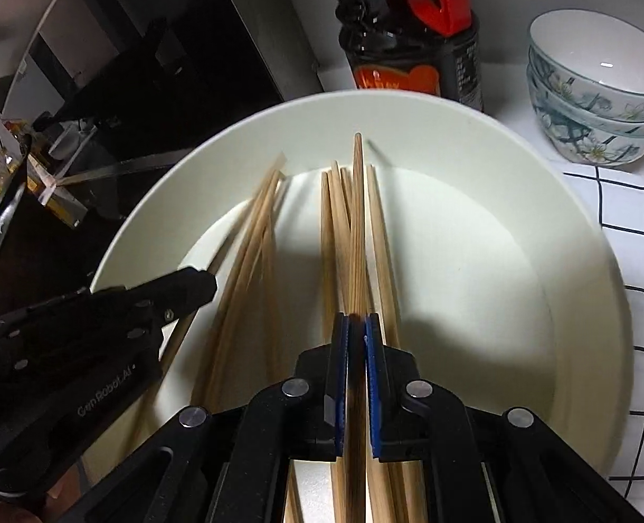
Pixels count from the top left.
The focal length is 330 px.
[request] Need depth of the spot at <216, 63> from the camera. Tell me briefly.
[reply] It's roughly 24.1 centimeters from the lens.
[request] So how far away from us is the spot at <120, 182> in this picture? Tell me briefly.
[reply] Depth: 45.1 centimeters.
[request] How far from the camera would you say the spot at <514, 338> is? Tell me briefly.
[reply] Around 13.4 centimeters.
